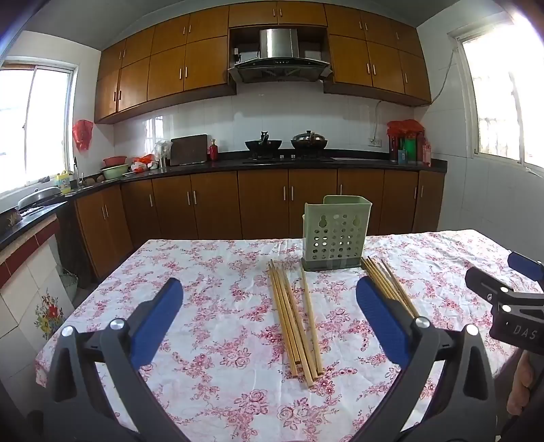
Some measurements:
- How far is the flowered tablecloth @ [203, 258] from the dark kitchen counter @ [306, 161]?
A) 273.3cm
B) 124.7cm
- B
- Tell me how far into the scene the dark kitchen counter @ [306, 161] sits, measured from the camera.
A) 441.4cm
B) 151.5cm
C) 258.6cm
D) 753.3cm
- B
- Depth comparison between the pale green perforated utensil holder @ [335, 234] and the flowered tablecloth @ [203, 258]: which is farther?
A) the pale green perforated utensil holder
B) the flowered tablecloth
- B
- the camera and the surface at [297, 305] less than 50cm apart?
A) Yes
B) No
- A
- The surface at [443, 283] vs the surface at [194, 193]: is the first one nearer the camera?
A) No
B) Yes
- B
